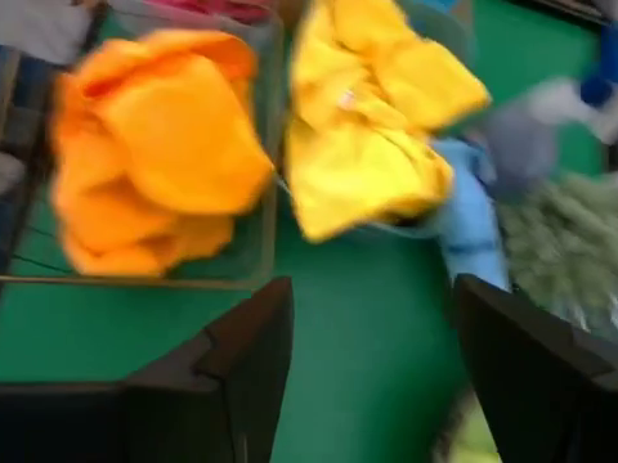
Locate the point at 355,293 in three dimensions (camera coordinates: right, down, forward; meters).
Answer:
(0.055, 0.073, 0.486)

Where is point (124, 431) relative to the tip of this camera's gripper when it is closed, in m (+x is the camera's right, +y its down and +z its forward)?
(-0.032, -0.001, -0.072)

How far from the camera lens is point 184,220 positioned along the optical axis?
392 millimetres

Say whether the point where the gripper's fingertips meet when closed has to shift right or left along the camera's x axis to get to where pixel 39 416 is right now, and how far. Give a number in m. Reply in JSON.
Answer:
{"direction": "left", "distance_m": 0.039}

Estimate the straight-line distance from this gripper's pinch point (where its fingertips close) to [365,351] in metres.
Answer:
0.382

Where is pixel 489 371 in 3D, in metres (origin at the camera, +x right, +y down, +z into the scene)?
(0.037, 0.029, 0.084)

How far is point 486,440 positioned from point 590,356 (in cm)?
36.4

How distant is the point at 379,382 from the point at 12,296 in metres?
0.384

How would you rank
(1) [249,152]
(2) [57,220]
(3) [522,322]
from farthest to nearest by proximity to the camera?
(2) [57,220]
(1) [249,152]
(3) [522,322]

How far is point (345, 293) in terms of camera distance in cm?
48.3

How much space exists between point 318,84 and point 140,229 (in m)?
0.204

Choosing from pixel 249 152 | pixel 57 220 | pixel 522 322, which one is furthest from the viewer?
pixel 57 220

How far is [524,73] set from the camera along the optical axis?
0.628 meters

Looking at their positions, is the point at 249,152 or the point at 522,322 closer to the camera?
the point at 522,322

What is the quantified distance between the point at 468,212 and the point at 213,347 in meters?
0.398

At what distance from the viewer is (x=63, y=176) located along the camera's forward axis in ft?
1.199

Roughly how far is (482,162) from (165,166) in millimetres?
310

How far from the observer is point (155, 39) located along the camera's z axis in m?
0.352

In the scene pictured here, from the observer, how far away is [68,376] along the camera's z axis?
0.410 m

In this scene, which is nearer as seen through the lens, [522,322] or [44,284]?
[522,322]

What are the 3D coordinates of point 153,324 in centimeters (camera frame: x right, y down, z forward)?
(-15.8, 9.6, 43.6)

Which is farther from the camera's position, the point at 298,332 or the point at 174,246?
the point at 298,332

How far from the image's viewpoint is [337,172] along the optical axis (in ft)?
1.254

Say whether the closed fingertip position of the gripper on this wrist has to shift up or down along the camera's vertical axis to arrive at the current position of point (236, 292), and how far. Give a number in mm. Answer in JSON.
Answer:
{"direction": "down", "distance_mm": 48}

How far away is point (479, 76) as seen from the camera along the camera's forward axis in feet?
2.000

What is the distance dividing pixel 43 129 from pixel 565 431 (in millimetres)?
489

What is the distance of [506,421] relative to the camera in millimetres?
79
